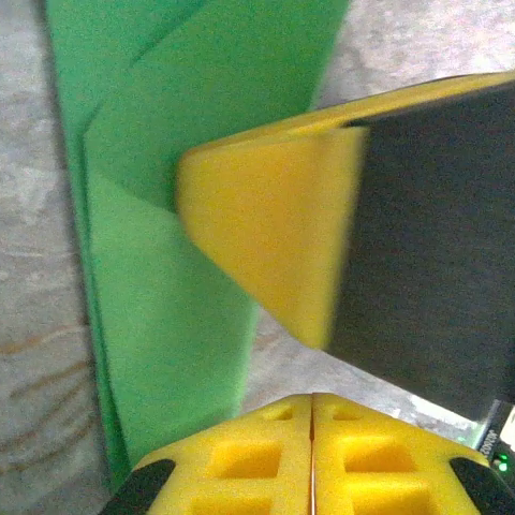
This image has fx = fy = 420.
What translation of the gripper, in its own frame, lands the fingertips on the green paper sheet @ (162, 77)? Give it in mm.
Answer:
28 to the left; 68 up; 15 forward
